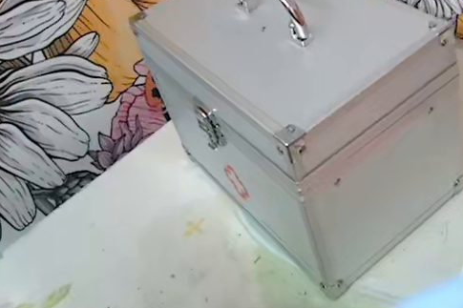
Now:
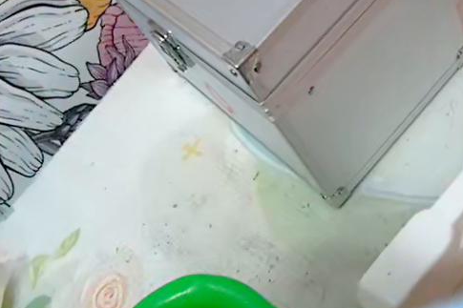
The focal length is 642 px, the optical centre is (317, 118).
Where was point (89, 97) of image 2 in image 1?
[93, 166]
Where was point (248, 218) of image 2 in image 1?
[245, 297]
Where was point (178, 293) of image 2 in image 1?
out of view
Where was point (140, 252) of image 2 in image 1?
out of view
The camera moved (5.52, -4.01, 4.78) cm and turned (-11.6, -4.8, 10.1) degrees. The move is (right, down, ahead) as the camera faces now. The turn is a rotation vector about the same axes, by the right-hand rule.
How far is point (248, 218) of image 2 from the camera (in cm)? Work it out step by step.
Same point in image 1: (245, 297)
Lens distortion: small, but non-square pixels can throw off triangulation
Depth by eye ≈ 50.5 cm
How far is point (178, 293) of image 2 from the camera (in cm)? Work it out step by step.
Same point in image 1: out of view, so can't triangulate
Depth by eye ≈ 37.1 cm
